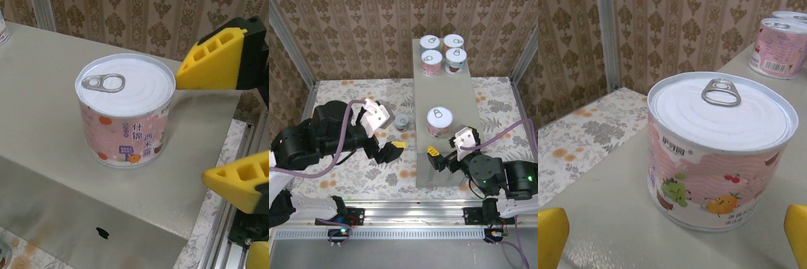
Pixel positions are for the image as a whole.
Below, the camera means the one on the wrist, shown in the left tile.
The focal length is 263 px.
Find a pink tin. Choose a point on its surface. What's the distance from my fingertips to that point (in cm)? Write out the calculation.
Where the fingertips would meet: at (115, 257), depth ≈ 9.4 cm
Pink tin: at (128, 111), depth ≈ 18.0 cm
Ahead = object depth - fingertip depth = 18.0 - 9.4 = 8.6 cm
Right of the fingertips ≈ 1.0 cm
Down from the fingertips ≈ -6.9 cm
Straight-line distance = √(ahead² + right² + down²) = √(8.6² + 1.0² + (-6.9)²) = 11.1 cm
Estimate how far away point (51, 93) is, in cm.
29.1
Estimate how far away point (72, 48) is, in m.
0.347
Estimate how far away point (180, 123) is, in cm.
25.2
